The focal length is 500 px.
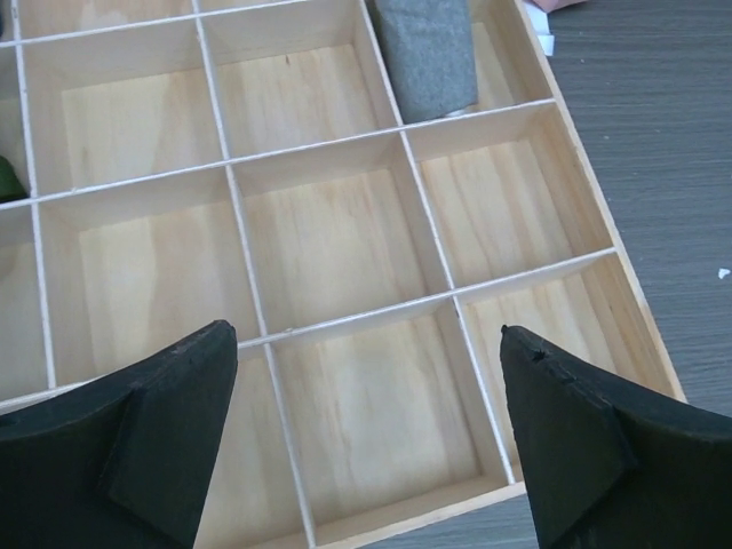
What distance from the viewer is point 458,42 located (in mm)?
321

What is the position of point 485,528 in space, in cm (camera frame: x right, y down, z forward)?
(7.2, 15.3, 29.3)

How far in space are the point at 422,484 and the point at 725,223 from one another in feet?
0.966

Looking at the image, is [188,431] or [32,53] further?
[32,53]

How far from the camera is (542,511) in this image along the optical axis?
0.372 feet

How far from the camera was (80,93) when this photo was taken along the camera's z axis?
34.9cm

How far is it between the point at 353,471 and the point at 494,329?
127 mm

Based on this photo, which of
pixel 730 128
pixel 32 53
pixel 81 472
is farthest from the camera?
pixel 730 128

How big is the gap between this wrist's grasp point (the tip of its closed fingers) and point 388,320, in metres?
0.158

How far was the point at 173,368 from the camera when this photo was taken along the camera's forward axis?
0.107 m

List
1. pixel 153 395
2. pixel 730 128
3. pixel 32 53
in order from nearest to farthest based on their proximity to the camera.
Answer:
pixel 153 395 < pixel 32 53 < pixel 730 128

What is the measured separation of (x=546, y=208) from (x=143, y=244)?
10.93 inches

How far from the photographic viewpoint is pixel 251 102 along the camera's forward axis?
35.6 centimetres

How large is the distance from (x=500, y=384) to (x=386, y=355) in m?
0.077

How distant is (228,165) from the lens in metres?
0.293

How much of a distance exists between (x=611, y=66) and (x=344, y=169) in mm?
241

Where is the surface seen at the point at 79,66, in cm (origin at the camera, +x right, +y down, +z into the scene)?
(-19.2, -13.9, 33.3)

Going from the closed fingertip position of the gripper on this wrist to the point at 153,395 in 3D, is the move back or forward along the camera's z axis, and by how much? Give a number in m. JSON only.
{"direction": "back", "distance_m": 0.054}

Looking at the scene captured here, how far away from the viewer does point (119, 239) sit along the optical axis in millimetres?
322

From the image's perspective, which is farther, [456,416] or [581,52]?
[581,52]

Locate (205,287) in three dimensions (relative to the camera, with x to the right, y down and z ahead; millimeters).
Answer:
(-103, 9, 318)

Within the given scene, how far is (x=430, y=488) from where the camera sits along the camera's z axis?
0.965 ft

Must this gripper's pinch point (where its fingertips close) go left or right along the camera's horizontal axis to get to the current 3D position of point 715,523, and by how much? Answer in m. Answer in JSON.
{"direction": "right", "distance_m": 0.042}

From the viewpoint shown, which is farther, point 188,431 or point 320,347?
point 320,347

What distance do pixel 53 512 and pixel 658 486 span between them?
8.3 centimetres

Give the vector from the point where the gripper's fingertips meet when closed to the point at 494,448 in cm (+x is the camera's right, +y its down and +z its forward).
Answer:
(7.0, 7.6, 11.8)

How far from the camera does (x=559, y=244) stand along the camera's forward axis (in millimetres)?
348
